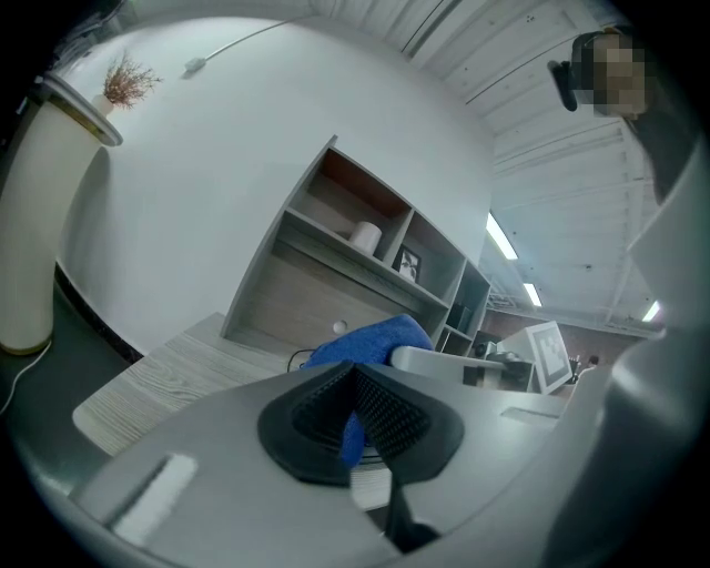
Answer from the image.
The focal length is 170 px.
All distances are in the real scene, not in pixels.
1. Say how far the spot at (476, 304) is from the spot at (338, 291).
Straight line: 66.3 centimeters.
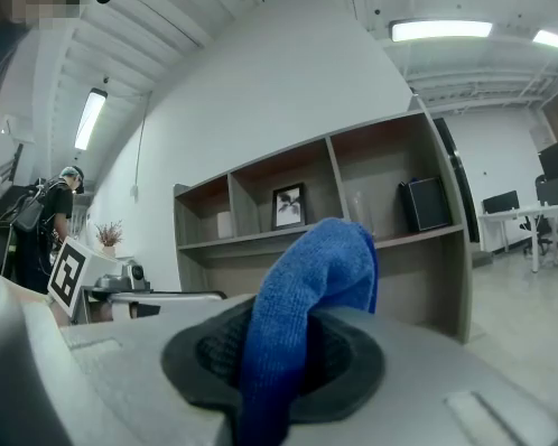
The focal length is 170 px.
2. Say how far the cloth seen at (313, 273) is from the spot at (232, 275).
Straight line: 63.9 centimeters.
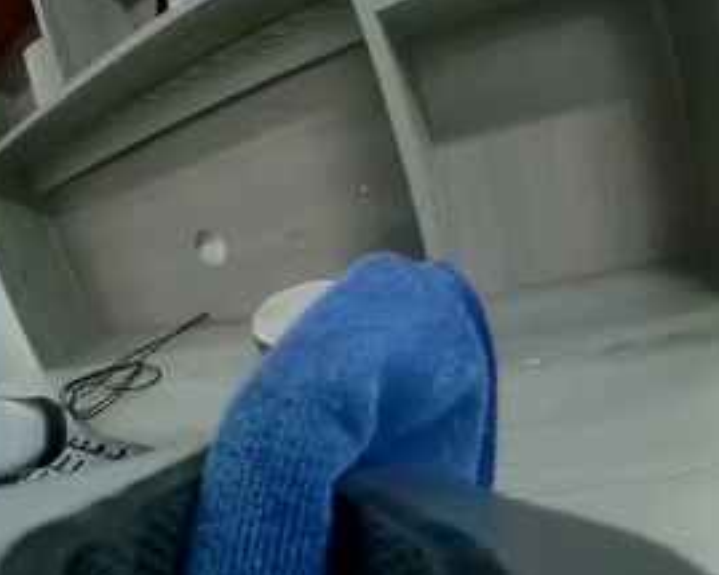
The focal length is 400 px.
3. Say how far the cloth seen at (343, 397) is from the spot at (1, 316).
Straight line: 123.7 centimeters.
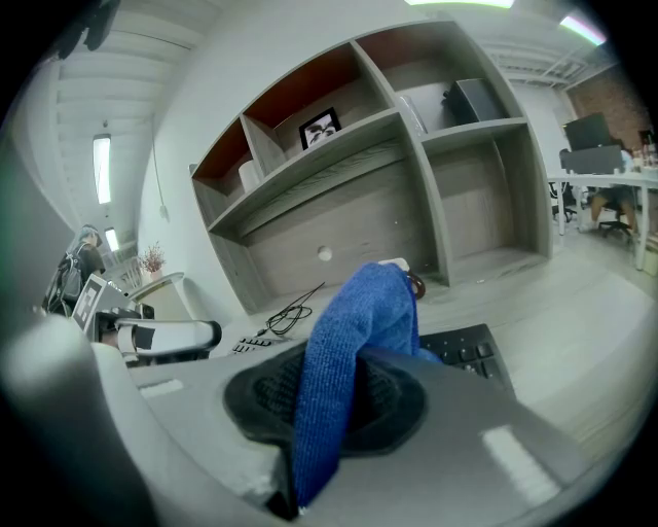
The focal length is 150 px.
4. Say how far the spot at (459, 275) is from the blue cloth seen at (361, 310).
Straight line: 32.6 centimeters.
